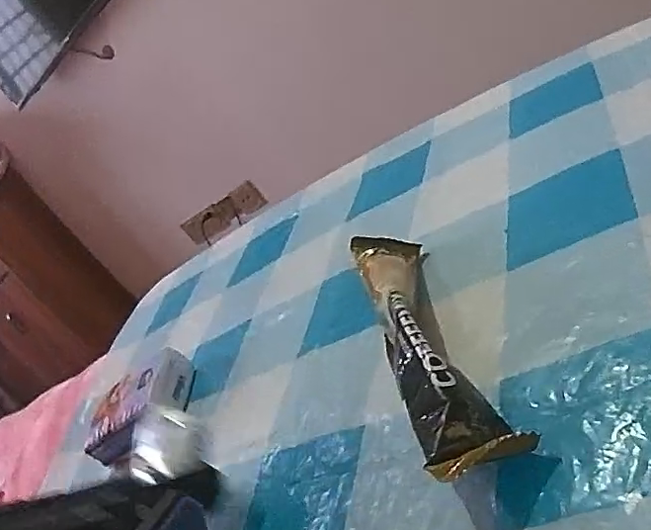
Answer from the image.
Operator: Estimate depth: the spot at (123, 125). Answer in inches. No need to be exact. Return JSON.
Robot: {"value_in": 70}
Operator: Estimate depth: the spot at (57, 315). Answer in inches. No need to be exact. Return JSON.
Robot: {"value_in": 80}
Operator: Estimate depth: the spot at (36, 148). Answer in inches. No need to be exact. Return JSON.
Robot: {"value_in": 77}
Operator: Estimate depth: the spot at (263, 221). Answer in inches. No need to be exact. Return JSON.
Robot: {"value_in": 19}
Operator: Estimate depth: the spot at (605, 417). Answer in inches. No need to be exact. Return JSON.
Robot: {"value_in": 6}
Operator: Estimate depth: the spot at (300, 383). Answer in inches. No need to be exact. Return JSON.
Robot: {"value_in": 11}
